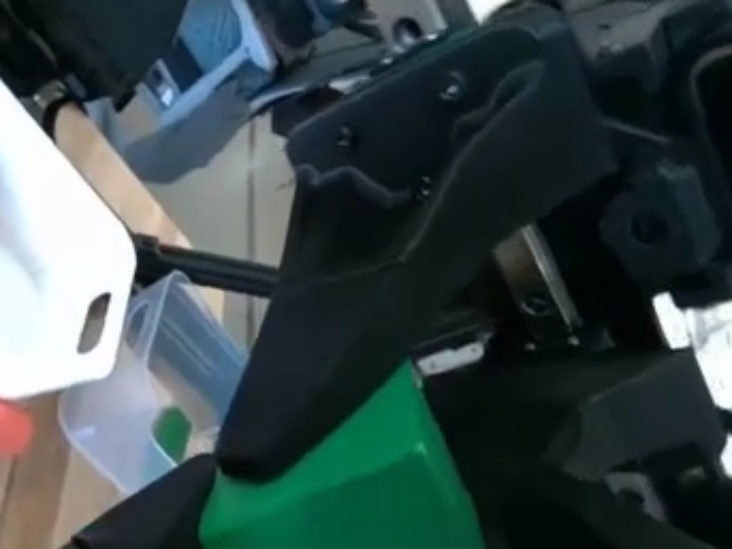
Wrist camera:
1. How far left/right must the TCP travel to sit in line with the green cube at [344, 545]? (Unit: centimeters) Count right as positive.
-0.6
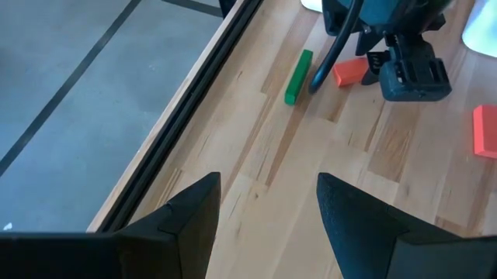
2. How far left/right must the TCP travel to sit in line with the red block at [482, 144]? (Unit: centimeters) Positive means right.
+25.5
